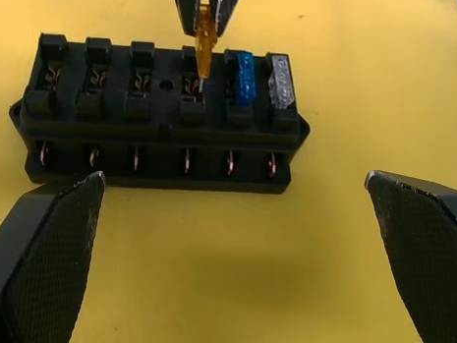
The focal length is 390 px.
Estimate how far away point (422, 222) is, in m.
0.08
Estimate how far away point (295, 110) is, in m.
0.13
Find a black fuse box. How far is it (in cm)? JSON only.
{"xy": [124, 112], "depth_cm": 12.5}
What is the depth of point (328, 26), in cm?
19.3
